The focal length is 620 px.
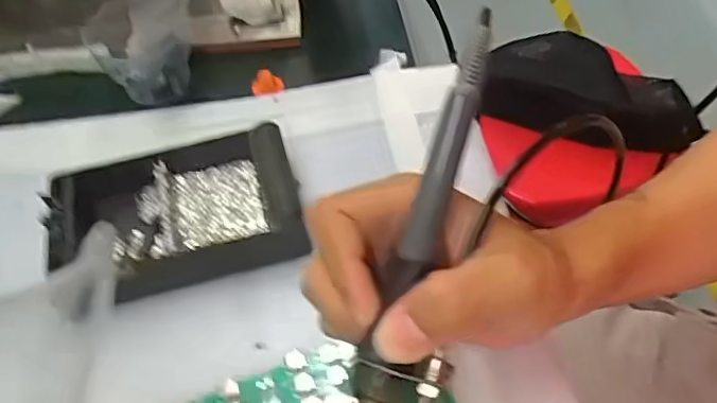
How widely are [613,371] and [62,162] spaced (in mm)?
404

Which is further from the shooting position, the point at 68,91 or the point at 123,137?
the point at 68,91

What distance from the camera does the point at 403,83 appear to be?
1.307 feet

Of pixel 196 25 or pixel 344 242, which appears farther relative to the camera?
pixel 196 25

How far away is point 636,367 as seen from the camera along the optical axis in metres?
0.458

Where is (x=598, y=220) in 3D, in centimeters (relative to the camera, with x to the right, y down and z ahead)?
(11.5, 0.9, 29.9)

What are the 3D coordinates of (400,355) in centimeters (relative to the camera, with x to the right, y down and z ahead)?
(1.4, 5.3, 21.3)

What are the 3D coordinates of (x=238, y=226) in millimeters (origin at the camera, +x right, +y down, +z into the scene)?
(-64, 13, 334)

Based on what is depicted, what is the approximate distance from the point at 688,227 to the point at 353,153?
18.9 cm

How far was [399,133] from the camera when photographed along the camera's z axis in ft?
1.269

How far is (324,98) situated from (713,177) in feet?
0.737

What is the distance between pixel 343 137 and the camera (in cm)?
38.3

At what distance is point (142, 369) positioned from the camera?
29.7cm

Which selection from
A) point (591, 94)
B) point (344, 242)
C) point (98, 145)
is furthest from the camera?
point (591, 94)

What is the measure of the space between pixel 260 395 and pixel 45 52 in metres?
0.301

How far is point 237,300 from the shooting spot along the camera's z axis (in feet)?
1.026

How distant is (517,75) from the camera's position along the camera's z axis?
2.455 feet

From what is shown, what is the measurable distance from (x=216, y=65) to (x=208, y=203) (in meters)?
0.142

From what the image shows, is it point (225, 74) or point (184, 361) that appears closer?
point (184, 361)

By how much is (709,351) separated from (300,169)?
31.8cm

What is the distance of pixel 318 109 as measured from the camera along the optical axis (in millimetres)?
389

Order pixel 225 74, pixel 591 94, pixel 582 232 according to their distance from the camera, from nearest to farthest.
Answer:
pixel 582 232 → pixel 225 74 → pixel 591 94

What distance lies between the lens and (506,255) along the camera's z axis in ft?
0.740
